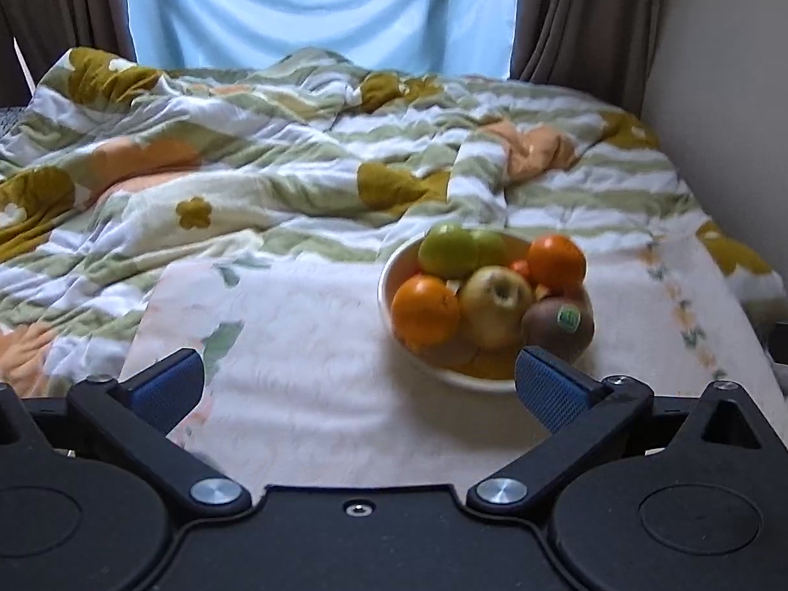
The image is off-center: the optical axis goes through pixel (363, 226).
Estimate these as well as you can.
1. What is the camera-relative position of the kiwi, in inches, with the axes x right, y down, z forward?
5.9, 2.4, 13.4
